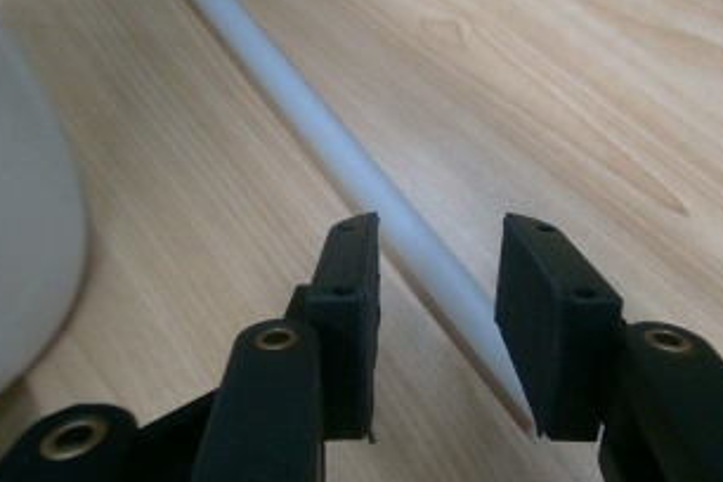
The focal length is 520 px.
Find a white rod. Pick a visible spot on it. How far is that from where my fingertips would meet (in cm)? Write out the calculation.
Where the fingertips would meet: at (429, 265), depth ≈ 11.2 cm
White rod: at (435, 268), depth ≈ 14.9 cm
Ahead = object depth - fingertip depth = 14.9 - 11.2 = 3.7 cm
Right of the fingertips ≈ 0.5 cm
Down from the fingertips ≈ 0.3 cm
Total distance = √(ahead² + right² + down²) = √(3.7² + 0.5² + 0.3²) = 3.7 cm
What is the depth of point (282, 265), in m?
0.151
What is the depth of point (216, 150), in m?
0.170
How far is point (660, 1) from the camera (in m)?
0.193
